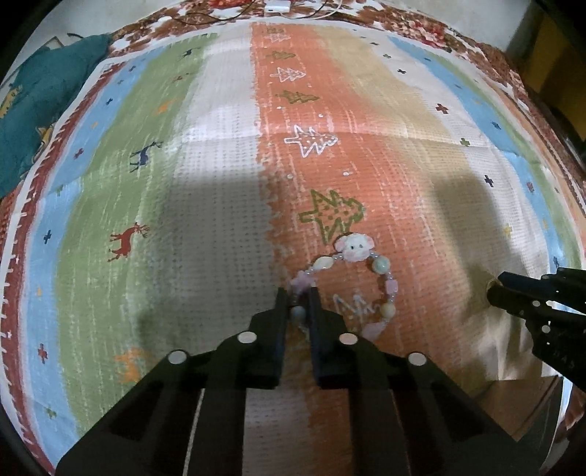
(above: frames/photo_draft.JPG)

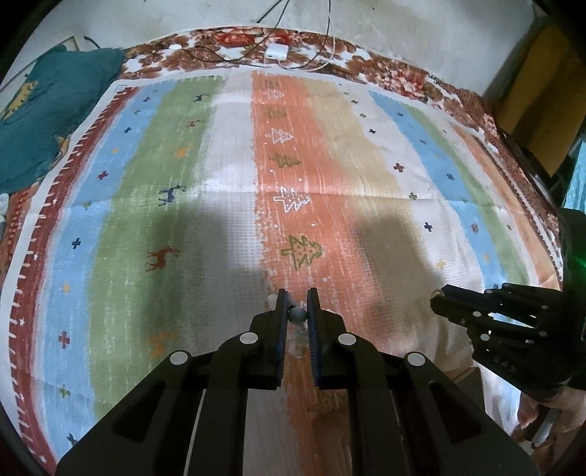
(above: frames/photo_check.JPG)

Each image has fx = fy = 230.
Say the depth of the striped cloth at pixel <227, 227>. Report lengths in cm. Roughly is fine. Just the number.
22
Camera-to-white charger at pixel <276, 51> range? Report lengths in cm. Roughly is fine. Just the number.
52
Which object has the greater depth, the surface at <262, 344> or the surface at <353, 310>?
surface at <353, 310>
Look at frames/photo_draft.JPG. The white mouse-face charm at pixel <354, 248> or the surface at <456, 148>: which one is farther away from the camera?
surface at <456, 148>
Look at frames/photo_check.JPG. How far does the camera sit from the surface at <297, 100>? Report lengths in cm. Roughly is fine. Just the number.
39
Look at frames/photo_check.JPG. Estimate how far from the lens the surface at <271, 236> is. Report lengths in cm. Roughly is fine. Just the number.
23
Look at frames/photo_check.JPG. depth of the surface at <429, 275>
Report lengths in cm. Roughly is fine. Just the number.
24
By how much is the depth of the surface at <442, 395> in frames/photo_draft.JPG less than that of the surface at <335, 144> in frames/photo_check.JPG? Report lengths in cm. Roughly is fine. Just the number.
29
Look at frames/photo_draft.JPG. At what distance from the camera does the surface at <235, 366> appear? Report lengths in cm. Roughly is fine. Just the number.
6
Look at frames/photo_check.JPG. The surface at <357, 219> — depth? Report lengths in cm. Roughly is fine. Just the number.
26
